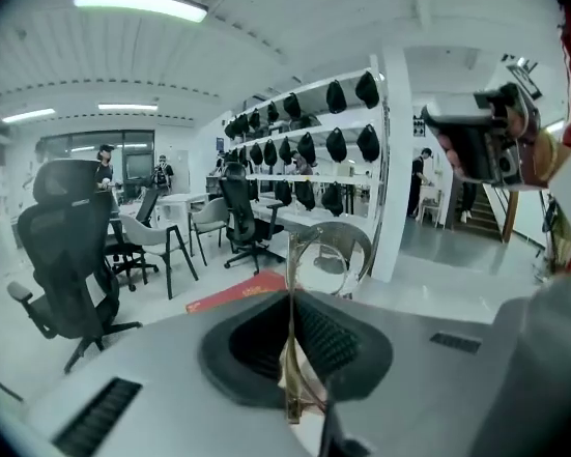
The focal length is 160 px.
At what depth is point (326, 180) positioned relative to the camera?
1.22 m

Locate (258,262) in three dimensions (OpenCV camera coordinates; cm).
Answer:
(-32.6, 41.8, 187.4)

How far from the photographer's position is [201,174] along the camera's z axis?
4.17 meters

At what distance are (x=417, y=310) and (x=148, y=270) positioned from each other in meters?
2.79

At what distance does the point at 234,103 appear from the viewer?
108.72 inches

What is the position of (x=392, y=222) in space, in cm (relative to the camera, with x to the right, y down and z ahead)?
(104.0, -4.6, 135.0)

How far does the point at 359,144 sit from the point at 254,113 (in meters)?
1.28

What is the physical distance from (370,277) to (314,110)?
206.1cm

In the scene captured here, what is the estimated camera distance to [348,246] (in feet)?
3.81

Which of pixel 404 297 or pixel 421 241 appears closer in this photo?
pixel 404 297

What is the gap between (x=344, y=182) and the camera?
3.723 feet

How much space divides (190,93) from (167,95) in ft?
1.54

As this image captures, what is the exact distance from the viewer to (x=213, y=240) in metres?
2.48

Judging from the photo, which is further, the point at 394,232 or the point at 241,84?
the point at 241,84

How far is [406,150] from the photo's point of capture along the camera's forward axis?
112.0 centimetres

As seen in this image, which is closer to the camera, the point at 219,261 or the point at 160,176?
the point at 219,261

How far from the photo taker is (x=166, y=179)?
10.270 ft
